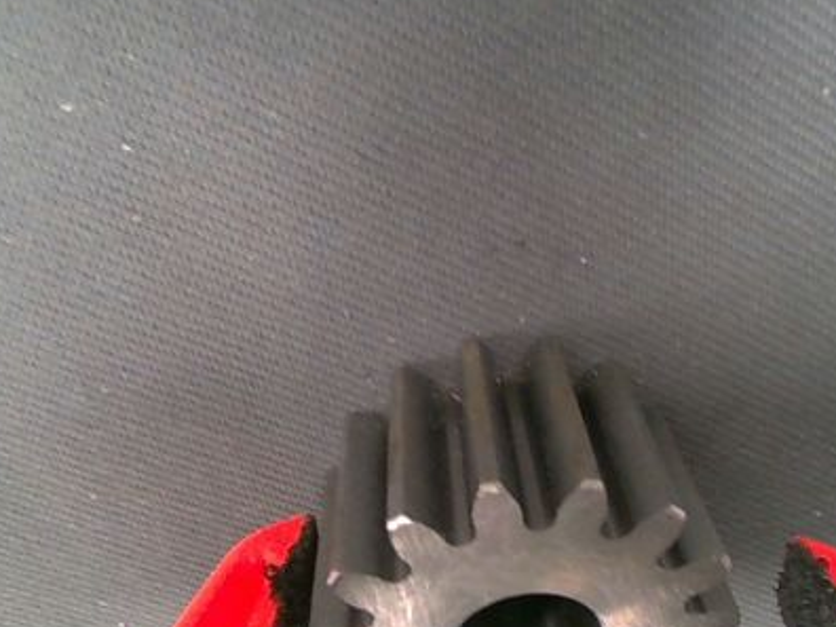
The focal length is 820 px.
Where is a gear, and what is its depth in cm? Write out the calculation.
Location: (520, 562)
Edge pixels: (317, 591), (707, 516)
Apparent span = √((707 − 317)² + (591 − 516)²) = 397 px
True span ≈ 4.1 cm
Distance = focal length × true span ÷ apparent span = 820 × 4.1 ÷ 397 = 8.5 cm
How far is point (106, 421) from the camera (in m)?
0.091
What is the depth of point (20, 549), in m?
0.099
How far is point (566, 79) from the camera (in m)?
0.076
